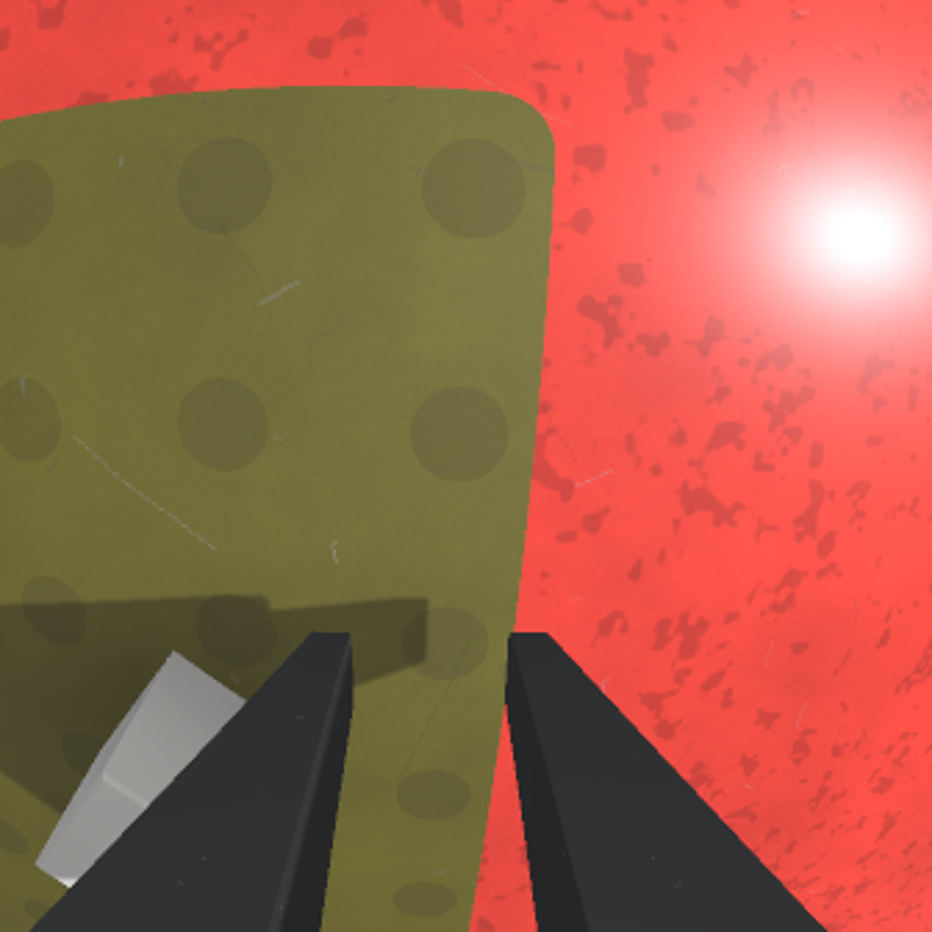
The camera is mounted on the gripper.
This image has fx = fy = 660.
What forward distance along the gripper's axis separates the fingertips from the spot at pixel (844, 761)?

0.028m

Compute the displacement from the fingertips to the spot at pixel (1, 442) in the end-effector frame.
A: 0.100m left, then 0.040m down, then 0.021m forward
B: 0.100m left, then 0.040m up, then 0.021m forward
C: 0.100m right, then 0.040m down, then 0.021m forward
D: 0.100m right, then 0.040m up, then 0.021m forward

B

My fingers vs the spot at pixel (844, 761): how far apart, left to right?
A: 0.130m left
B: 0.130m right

B

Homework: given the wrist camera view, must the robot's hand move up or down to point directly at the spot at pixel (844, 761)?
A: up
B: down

B

